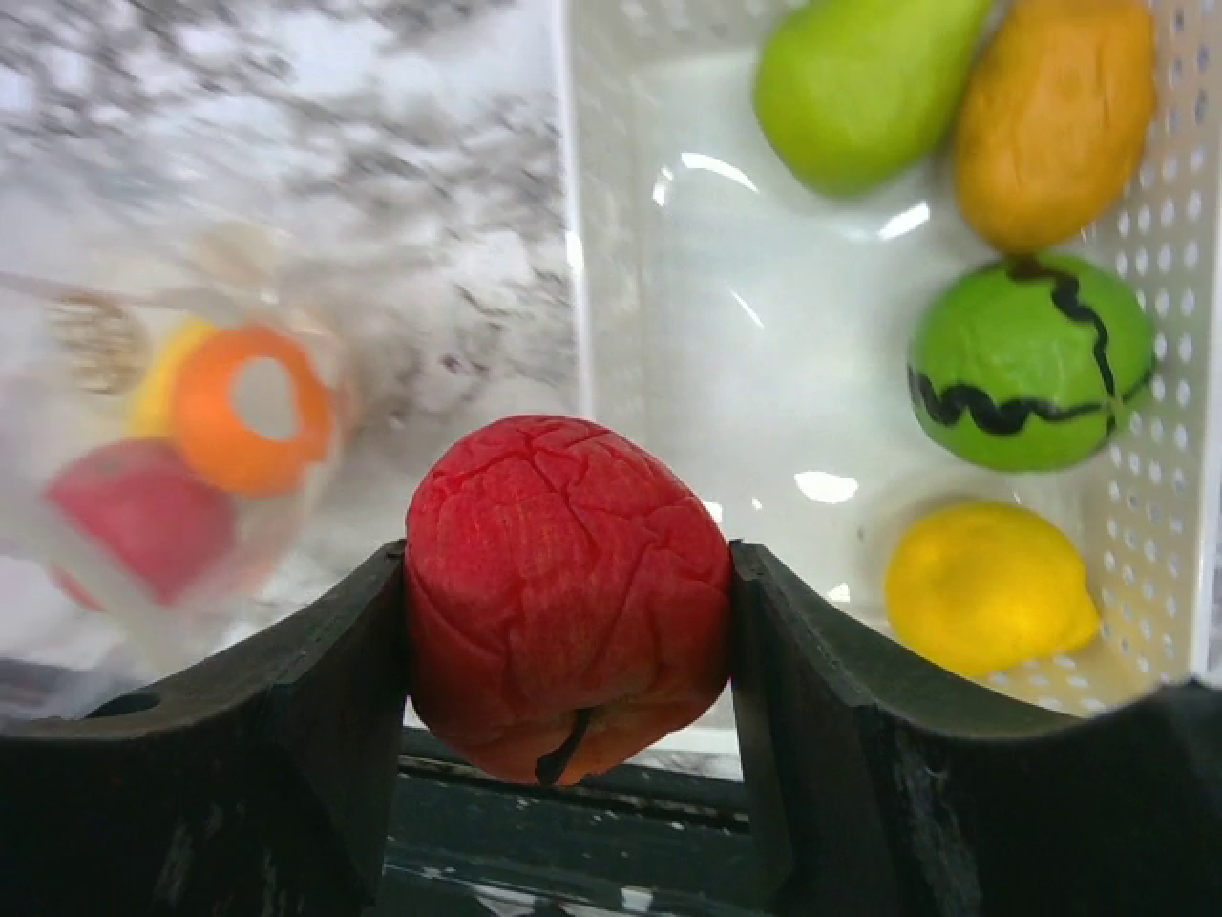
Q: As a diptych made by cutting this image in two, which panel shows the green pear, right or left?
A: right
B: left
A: A
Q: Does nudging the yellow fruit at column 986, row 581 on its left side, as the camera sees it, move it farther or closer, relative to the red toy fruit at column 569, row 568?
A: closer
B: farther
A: B
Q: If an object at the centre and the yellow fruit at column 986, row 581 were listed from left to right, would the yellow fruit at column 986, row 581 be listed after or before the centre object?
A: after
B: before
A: A
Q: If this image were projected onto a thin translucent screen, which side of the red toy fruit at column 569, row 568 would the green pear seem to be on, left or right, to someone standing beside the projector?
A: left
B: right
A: B
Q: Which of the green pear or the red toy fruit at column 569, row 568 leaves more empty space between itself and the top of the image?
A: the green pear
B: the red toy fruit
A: B
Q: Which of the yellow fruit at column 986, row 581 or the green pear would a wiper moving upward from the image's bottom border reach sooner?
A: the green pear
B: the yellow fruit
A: B
